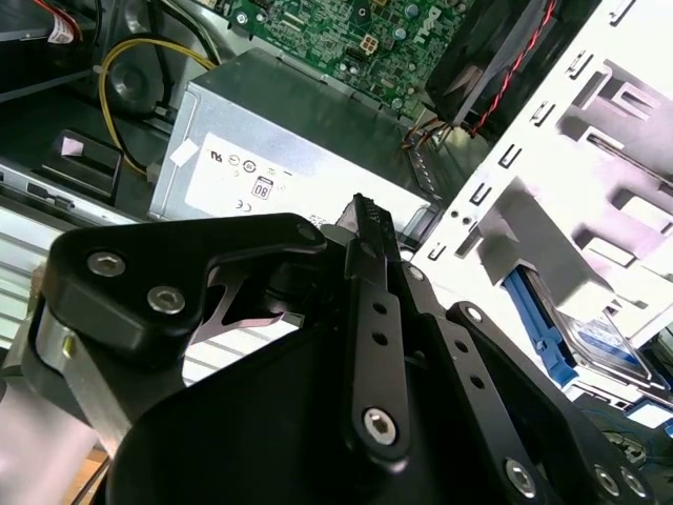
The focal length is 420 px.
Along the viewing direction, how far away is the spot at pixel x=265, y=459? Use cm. 5.9 cm.
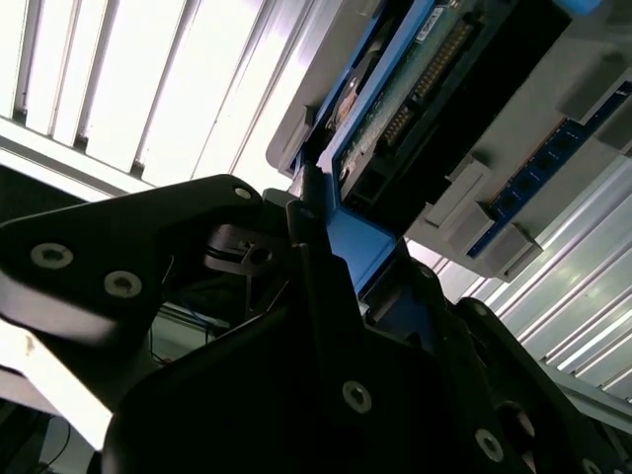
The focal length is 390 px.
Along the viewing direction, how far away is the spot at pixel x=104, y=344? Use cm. 6.4 cm.
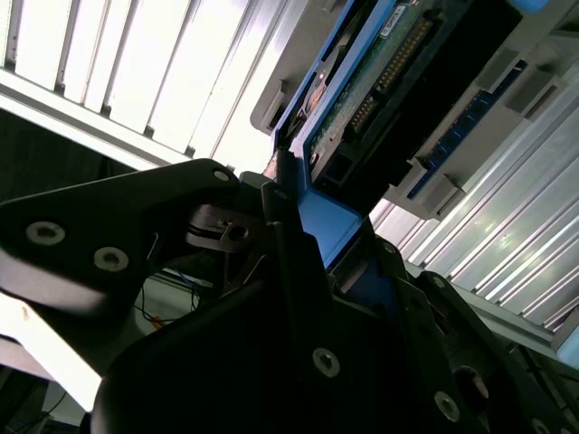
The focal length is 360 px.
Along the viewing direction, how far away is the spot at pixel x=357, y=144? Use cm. 12.2 cm.
